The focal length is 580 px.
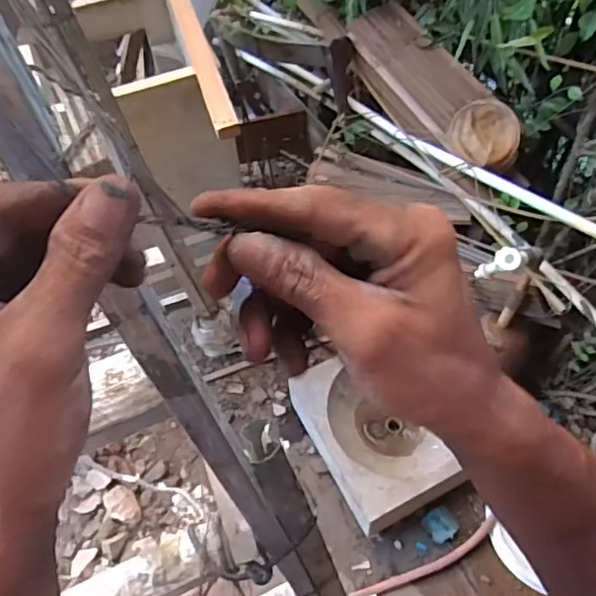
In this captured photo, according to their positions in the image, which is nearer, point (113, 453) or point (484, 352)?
point (484, 352)

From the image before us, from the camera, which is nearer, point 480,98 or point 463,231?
point 480,98

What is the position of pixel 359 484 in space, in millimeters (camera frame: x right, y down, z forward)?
(142, 427, 1334)

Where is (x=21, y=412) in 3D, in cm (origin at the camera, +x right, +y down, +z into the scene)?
(-9.0, 3.7, 19.2)

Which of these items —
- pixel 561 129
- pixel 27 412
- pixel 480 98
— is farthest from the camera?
pixel 561 129

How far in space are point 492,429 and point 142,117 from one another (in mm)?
1197

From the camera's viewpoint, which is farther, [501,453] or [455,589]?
[455,589]

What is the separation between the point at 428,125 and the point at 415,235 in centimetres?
122.2

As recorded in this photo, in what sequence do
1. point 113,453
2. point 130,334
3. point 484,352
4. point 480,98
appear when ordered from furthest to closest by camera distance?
point 113,453
point 480,98
point 130,334
point 484,352

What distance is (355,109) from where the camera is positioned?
4.991ft

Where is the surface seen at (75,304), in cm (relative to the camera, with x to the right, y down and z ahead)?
(-7.5, 0.2, 19.9)

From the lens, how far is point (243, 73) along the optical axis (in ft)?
7.14

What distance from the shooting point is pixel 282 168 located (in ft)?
7.18

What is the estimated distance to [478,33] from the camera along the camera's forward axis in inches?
45.85

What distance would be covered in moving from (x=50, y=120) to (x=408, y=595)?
1398 mm

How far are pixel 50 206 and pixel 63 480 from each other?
0.10 m

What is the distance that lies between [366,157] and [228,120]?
0.58 m

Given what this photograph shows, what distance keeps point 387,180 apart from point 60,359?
4.892ft

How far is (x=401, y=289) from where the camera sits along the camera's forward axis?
235 millimetres

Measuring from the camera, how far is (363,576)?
138.3cm

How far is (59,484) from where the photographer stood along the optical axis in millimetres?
216

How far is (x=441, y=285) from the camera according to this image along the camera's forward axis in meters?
0.23

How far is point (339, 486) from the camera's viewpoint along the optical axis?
145.4 centimetres
